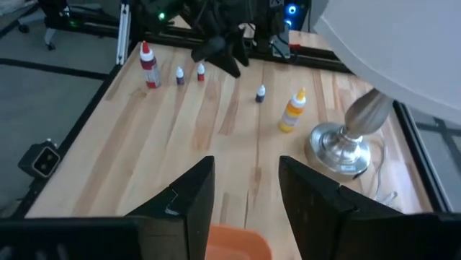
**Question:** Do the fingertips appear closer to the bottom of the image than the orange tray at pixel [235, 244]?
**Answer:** No.

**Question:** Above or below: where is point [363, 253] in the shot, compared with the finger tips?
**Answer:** Point [363, 253] appears below the finger tips in the shot.

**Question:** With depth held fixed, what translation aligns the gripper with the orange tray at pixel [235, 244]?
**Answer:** 0.001 m left and 0.238 m down in the gripper's frame.

